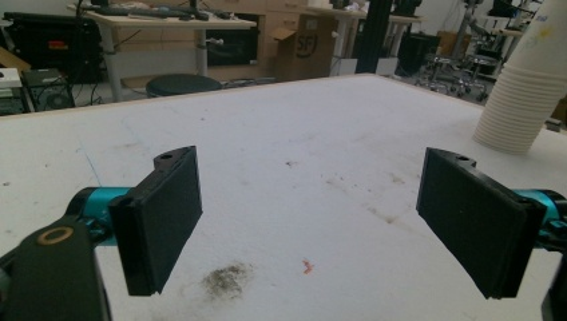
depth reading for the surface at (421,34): 11.1 ft
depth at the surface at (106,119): 1.2 ft
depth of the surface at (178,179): 0.3 ft
